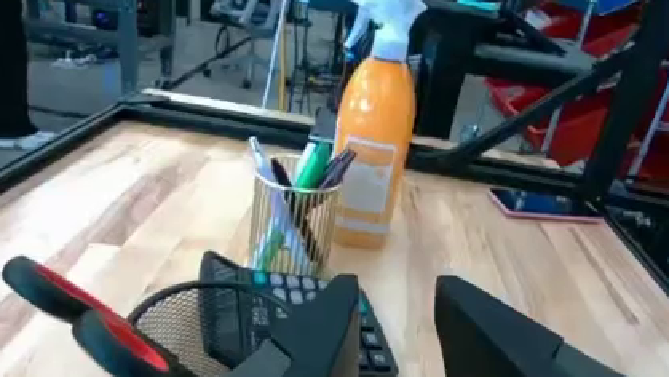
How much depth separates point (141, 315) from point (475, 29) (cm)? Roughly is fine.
Roughly 89 cm.

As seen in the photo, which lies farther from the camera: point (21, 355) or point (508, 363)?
Point (21, 355).

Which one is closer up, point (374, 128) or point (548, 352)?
Point (548, 352).

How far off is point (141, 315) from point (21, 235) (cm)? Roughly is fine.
Roughly 30 cm.

